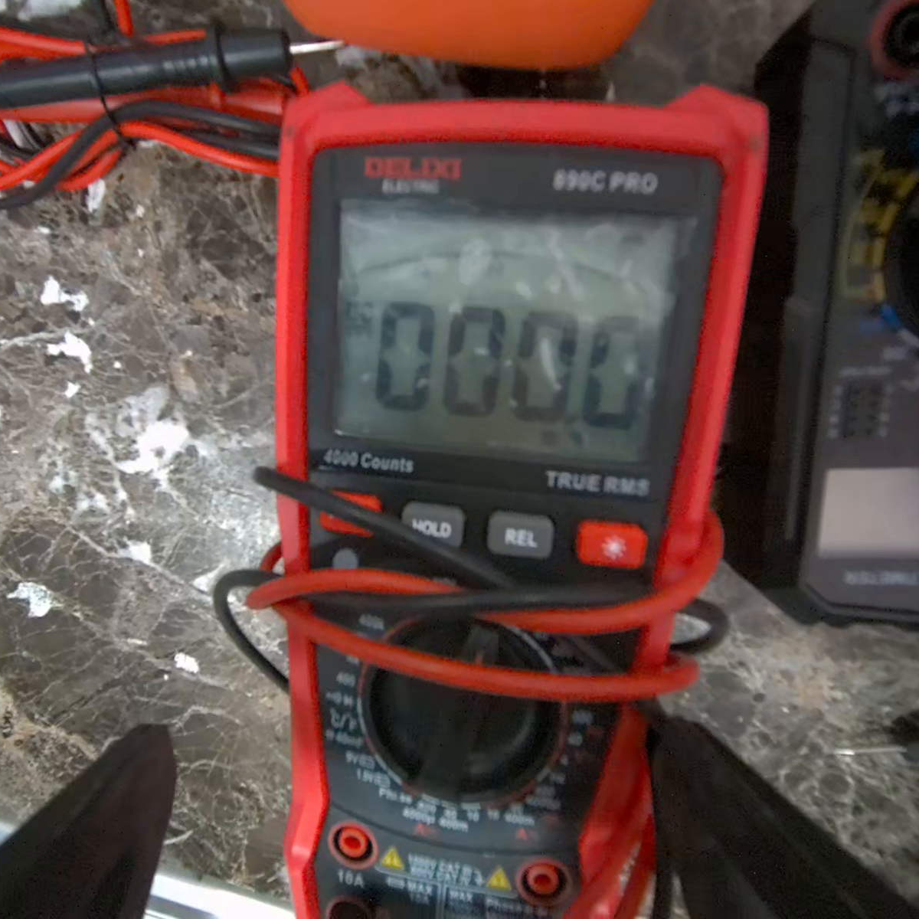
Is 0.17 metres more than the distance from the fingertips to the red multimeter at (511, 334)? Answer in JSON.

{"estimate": true}

